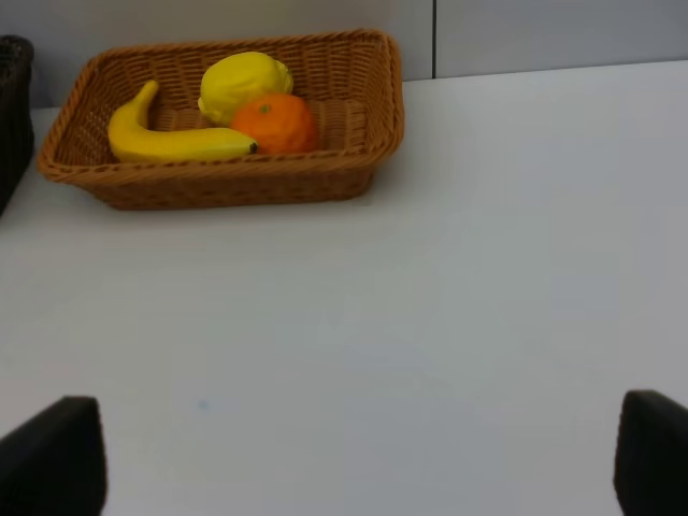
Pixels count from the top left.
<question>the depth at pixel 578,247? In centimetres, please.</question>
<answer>roughly 49.8 cm</answer>
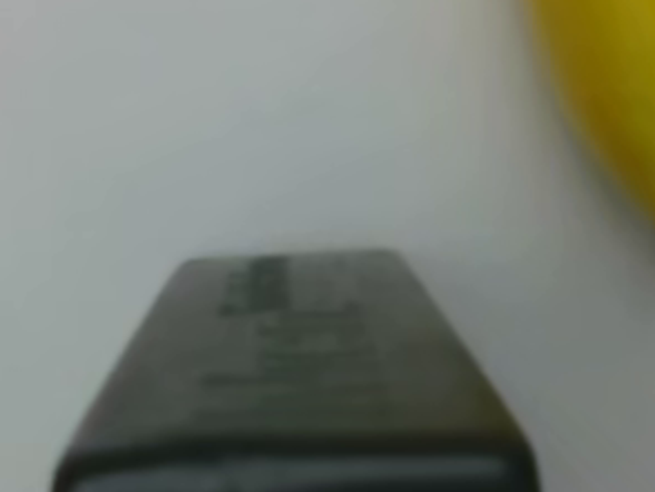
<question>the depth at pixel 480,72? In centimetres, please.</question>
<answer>roughly 18.4 cm</answer>
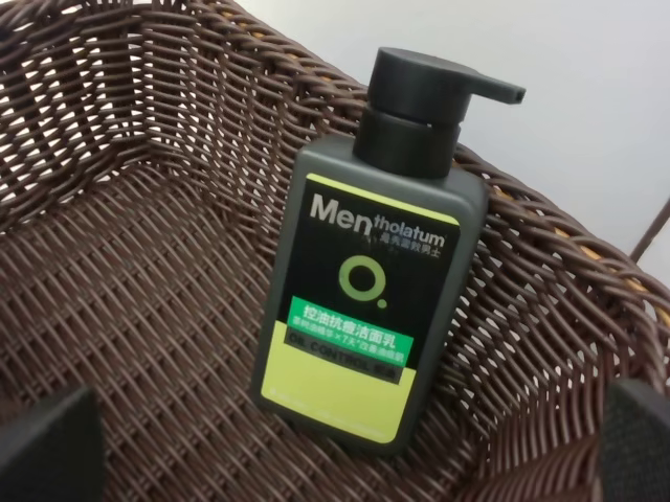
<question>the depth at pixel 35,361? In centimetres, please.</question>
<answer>roughly 26.2 cm</answer>
